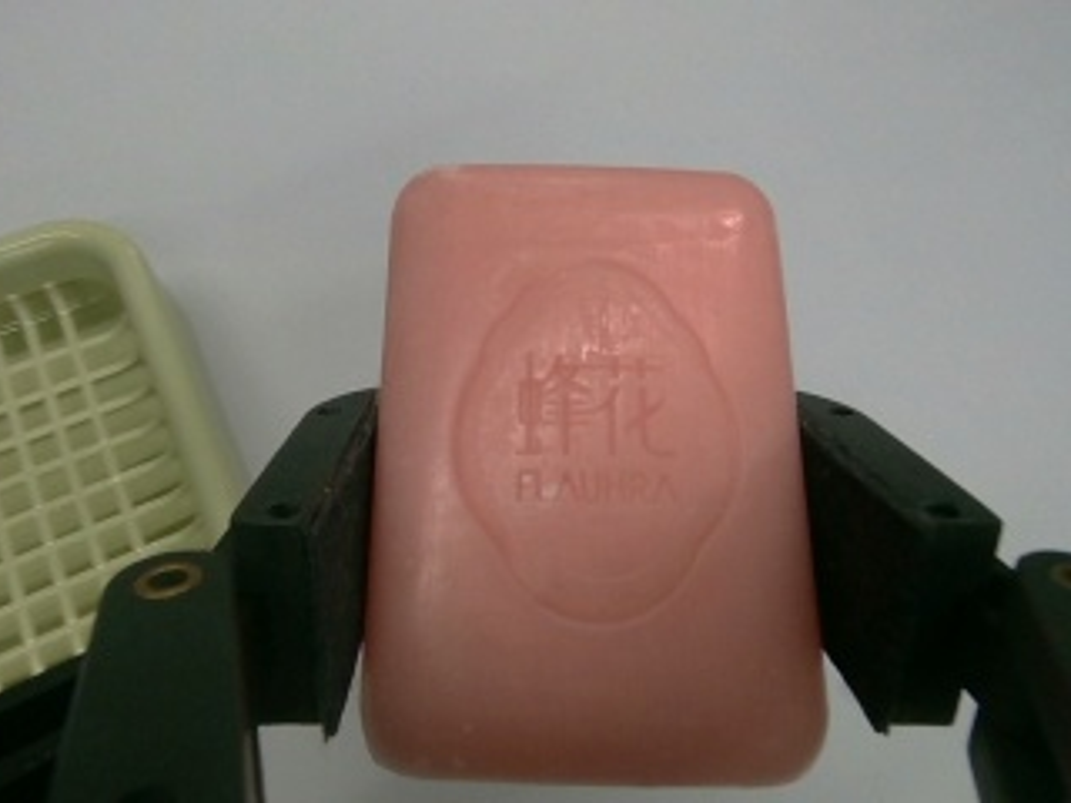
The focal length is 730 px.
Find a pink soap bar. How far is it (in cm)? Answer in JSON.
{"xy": [594, 623], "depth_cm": 7.8}
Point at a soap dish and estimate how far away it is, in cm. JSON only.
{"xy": [11, 460], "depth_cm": 17.0}
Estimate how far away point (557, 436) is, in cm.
8.3
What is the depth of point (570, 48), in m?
0.264
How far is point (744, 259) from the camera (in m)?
0.089
